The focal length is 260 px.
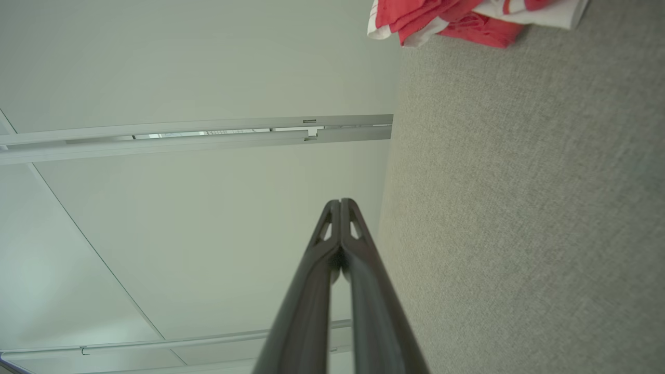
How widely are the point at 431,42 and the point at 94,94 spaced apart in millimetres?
743

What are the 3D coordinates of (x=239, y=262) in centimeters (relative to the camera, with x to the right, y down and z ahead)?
(-31.9, 25.8, 88.1)

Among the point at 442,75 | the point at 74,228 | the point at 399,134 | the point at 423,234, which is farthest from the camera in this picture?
the point at 74,228

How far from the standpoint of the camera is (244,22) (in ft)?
1.728

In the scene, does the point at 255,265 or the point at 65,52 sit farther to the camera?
the point at 255,265

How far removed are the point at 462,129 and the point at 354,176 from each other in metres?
0.539

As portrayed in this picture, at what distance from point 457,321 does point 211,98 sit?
0.637 metres

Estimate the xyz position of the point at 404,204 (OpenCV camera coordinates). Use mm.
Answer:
(93, 22, 332)

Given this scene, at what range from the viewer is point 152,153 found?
643 millimetres

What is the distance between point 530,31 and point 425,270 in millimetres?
228

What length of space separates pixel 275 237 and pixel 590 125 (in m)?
0.810

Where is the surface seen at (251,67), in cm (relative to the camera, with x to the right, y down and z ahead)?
(-18.3, -27.3, 57.5)

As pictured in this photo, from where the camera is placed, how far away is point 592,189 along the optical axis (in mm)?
114

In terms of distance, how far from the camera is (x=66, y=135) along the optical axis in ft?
1.999

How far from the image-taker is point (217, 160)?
2.214ft

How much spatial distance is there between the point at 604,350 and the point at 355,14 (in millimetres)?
616

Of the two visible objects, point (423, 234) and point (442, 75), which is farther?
point (423, 234)

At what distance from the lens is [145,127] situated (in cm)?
61.1

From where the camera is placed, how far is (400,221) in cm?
34.7

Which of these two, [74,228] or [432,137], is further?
[74,228]

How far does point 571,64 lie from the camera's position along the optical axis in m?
0.118

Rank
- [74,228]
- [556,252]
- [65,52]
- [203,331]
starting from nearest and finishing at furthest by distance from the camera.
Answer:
[556,252], [65,52], [74,228], [203,331]

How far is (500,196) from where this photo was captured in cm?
16.8
